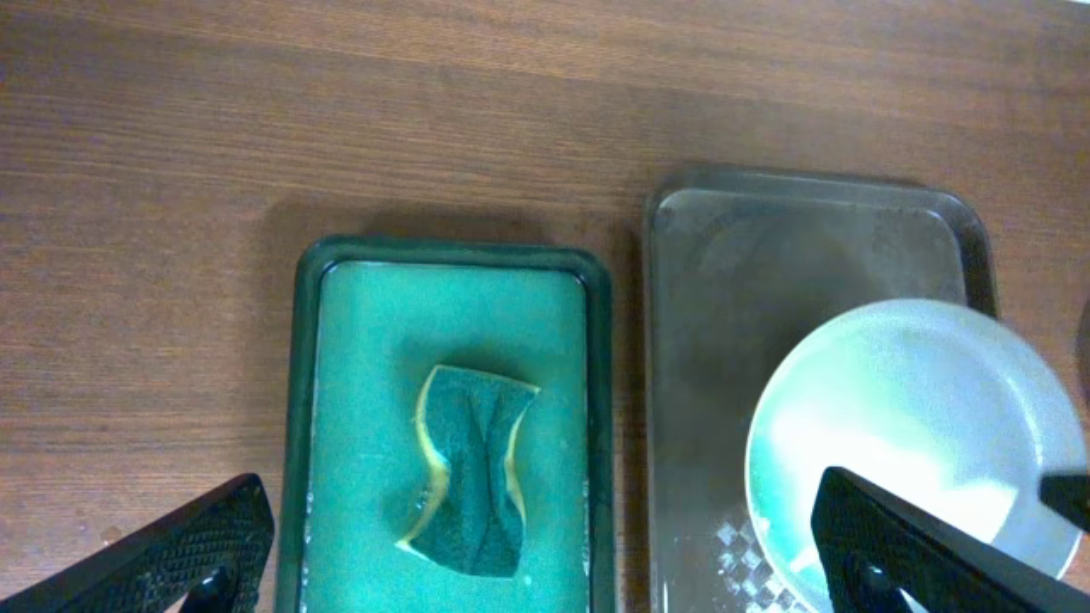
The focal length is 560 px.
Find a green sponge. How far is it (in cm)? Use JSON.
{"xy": [464, 535], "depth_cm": 31.7}
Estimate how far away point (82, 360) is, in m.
0.322
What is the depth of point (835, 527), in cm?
8.9
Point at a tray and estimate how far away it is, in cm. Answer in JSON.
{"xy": [777, 247], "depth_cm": 43.0}
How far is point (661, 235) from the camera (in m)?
0.412
